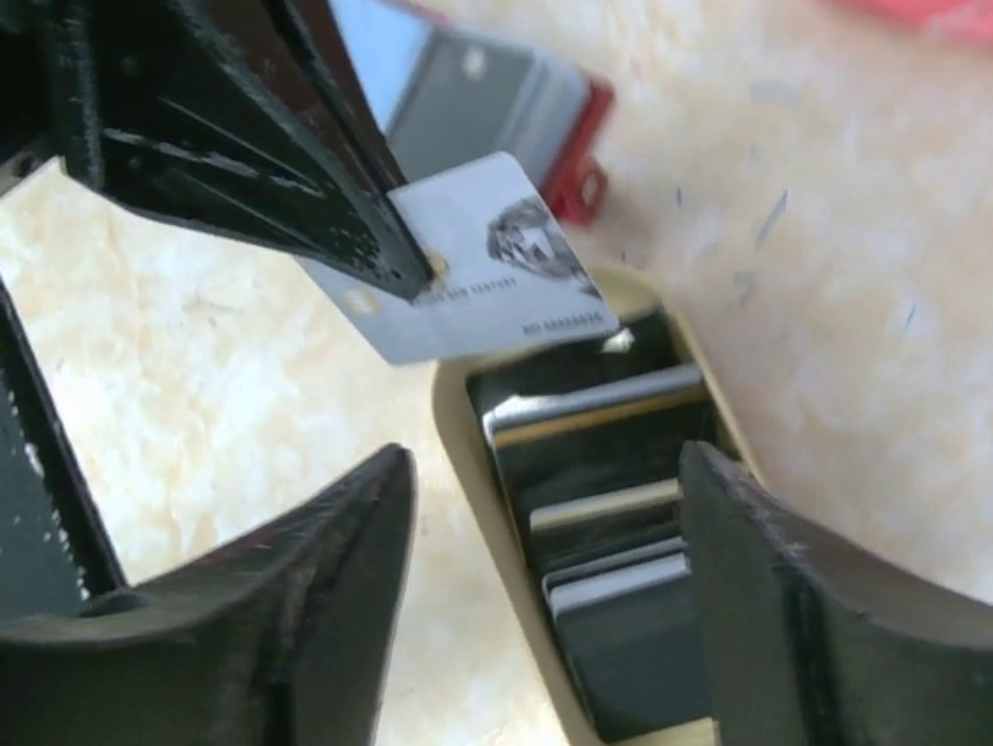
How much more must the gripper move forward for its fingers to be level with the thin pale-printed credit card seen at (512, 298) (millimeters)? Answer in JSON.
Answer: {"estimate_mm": 57}
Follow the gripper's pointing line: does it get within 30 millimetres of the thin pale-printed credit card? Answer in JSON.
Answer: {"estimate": true}
